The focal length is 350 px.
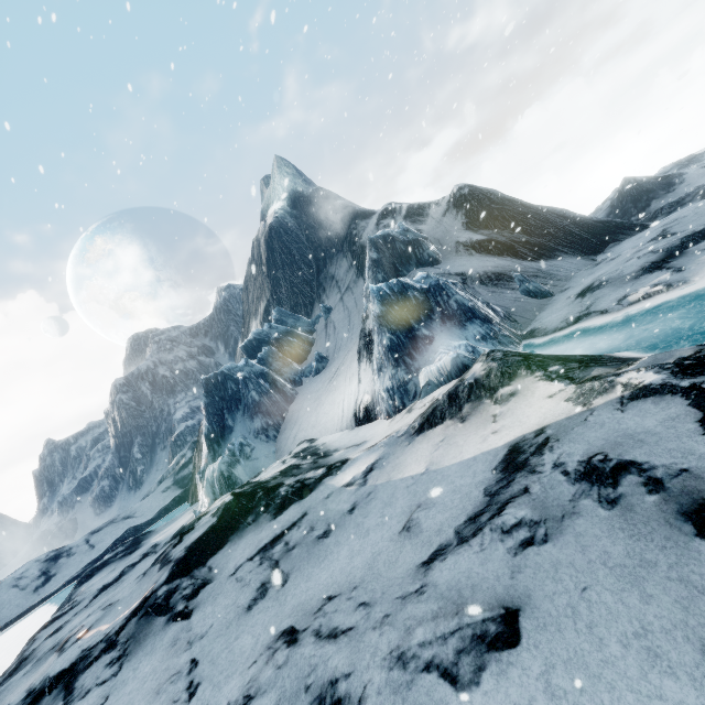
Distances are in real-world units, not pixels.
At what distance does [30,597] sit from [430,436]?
37.8m

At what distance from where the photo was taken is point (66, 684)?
24.4ft

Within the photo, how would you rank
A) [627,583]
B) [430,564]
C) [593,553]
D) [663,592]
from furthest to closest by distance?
[430,564] > [593,553] > [627,583] > [663,592]

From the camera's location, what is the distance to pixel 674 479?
3459 mm

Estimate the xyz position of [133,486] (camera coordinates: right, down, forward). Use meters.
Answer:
(-34.78, 21.29, 56.06)

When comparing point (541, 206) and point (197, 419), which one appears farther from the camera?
point (197, 419)

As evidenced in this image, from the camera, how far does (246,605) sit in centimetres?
669

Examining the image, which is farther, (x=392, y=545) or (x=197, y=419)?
(x=197, y=419)

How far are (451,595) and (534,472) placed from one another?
2053 mm

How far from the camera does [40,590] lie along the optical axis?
28547 millimetres

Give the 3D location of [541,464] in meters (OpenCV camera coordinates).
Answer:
(2.68, 1.59, 5.01)

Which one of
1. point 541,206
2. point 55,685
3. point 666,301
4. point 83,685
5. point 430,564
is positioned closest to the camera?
point 430,564

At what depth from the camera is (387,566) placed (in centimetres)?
546

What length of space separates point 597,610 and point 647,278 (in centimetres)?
1324

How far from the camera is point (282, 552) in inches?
311

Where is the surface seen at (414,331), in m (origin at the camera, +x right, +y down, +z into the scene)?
(3.06, -1.05, 17.31)

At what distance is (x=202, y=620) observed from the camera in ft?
22.9

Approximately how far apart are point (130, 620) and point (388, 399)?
10.6 metres

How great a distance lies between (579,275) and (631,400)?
1682 cm

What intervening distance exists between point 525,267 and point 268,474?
18.5 m

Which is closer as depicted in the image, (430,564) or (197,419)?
(430,564)

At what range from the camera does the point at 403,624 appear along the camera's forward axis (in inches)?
158

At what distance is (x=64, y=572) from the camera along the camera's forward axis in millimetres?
30156
